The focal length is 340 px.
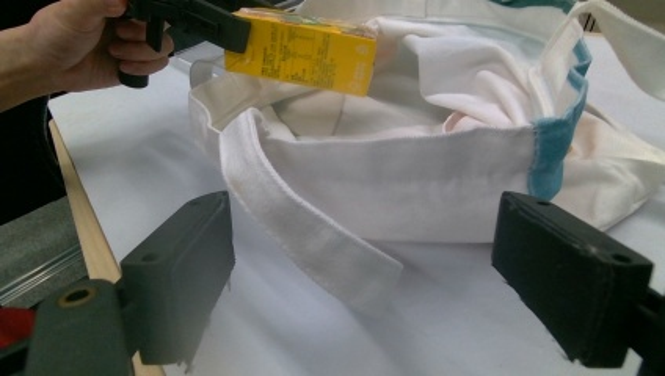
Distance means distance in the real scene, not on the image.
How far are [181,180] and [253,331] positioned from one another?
6.31 inches

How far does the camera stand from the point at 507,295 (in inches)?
6.74

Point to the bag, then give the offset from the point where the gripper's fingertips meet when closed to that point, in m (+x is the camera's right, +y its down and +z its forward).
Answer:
[408, 188], offset (0.027, -0.006, 0.045)

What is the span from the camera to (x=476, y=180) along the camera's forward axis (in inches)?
5.84

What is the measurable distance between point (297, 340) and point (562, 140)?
0.148 metres

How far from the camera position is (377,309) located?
14.1 centimetres

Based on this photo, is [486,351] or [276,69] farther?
[276,69]

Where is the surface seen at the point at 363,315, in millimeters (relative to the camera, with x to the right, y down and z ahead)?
(16, 66, 175)

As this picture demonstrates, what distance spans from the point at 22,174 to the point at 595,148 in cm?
153.7

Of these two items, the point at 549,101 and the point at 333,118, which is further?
the point at 333,118

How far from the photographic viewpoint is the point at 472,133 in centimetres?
13.6

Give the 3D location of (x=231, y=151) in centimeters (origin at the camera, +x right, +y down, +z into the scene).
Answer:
(-4.2, -1.5, 14.4)

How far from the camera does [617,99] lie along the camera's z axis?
27.8 cm

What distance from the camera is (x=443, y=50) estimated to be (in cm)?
24.2

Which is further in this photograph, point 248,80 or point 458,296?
point 248,80

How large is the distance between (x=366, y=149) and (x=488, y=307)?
3.96 inches

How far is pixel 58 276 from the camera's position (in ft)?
3.792

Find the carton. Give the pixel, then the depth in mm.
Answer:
(301, 47), 244 mm

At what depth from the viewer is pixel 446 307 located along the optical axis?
171 mm
